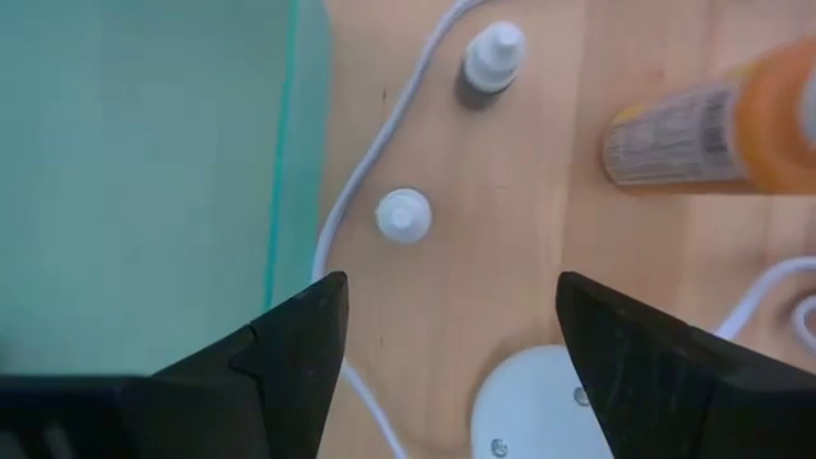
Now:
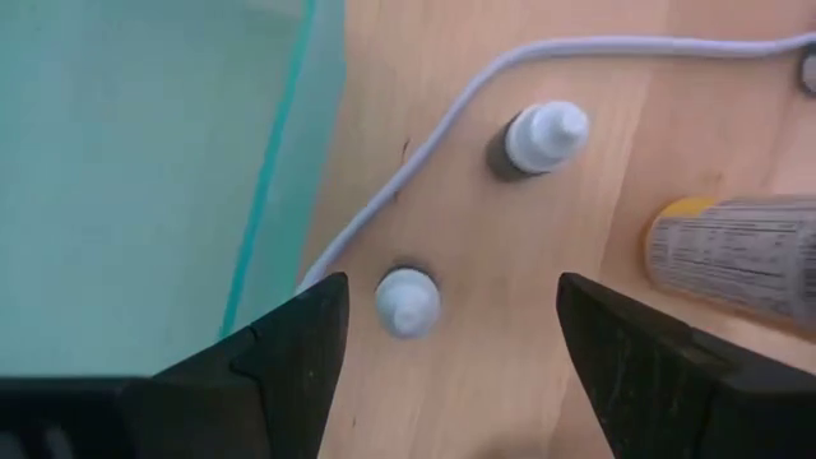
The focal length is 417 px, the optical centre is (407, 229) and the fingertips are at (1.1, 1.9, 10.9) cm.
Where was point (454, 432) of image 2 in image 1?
[464, 341]
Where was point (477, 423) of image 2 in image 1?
[485, 330]
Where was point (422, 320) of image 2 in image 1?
[418, 226]
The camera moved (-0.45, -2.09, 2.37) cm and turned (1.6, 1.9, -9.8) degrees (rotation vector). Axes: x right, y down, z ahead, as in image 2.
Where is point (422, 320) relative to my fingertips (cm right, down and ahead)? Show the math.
In image 1: (418, 226)
Lens distortion: small
Without the rotation = (418, 226) rotated by (-1.6, -1.9, 9.8) degrees = (404, 238)
Disparity in y = 238 - 320 = -82 px
Pixels from centre = 238 - 229 = 9 px
Depth = (focal length · move down - pixels from centre · move ahead) / disparity = (417 · (-2.09) - 9 · 2.37) / (-82) = (-871.53 - 21.33) / (-82) = -892.86 / (-82) = 10.9 cm
Right of the camera = (x - centre x) · depth / focal length = (422 - 407) · 10.9 / 417 = 0.4 cm
Down from the camera = (y - centre y) · depth / focal length = (320 - 229) · 10.9 / 417 = 2.4 cm
From the fingertips = (right, down, depth) - fingertips = (0.4, 2.4, 10.9) - (1.1, 1.9, 10.9) = (-0.7, 0.5, 0.0) cm
If I closed now, would that point be between the fingertips? yes
